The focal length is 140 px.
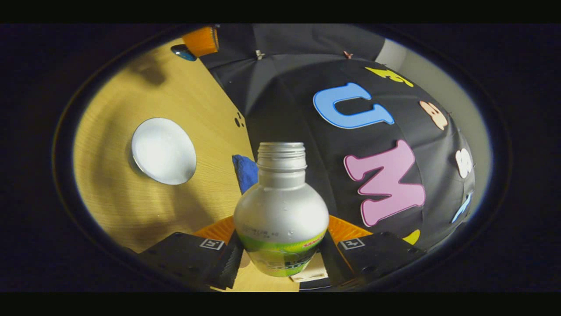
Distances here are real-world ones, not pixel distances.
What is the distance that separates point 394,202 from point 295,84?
0.70 meters

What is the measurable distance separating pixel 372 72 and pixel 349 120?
36.1 centimetres

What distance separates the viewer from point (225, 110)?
18.50 inches

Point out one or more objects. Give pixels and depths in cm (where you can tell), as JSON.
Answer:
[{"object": "teacup", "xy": [163, 150]}, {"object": "bottle", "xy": [280, 206], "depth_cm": 7.5}]

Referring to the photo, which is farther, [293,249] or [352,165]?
[352,165]

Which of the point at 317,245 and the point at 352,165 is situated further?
the point at 352,165

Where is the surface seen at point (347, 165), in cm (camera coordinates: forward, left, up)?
(47.7, -24.3, -1.5)

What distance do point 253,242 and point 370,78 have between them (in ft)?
2.57

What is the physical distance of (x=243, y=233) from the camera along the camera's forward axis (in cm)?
7.7

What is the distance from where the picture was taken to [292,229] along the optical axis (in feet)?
0.23

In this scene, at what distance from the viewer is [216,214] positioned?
21.8cm

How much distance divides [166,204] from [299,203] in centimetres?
16.8

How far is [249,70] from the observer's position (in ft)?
1.71

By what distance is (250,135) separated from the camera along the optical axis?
0.63 metres

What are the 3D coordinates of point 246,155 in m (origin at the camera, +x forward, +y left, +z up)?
(0.521, 0.135, 0.028)

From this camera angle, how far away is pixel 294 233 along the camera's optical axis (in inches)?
2.74

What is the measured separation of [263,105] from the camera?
61.5 centimetres
